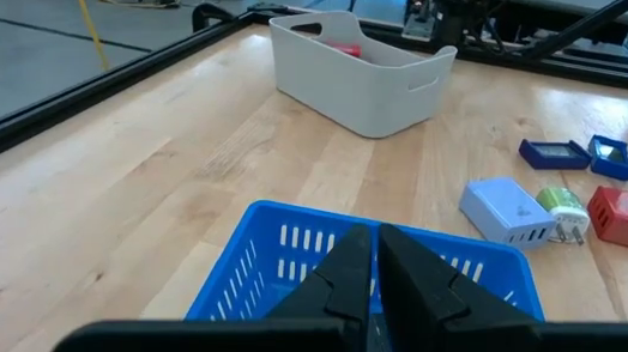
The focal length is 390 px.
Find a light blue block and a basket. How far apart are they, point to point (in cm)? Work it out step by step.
Light blue block: at (505, 212), depth ~ 29.5 cm
Basket: at (374, 91), depth ~ 37.4 cm
Offset in the image plane ~ 14.2 cm
Depth offset = 37.4 - 29.5 = 7.9 cm
Total distance = sqrt(offset in the image plane**2 + depth offset**2) = sqrt(14.2**2 + 7.9**2) = 16.2 cm
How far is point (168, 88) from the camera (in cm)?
47.7
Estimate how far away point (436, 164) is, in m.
0.396
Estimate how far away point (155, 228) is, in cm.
28.4
